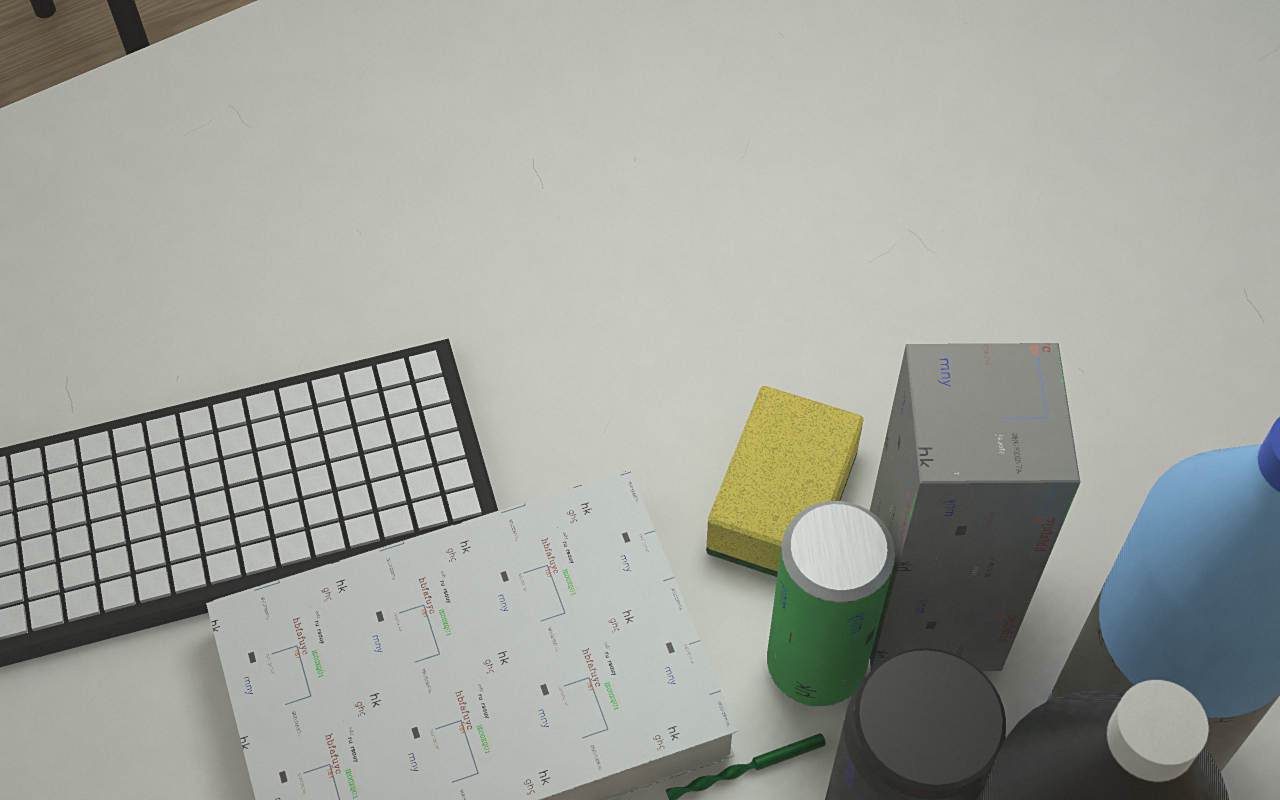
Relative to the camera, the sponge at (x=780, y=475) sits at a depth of 0.952 m.
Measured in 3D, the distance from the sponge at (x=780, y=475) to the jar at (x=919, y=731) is 0.222 m.
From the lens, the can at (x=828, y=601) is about 0.814 m away.
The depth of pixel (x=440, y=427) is 0.996 m.
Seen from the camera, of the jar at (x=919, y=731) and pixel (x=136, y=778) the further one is pixel (x=136, y=778).
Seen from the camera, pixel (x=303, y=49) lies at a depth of 1.172 m.
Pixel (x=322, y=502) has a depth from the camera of 0.971 m.
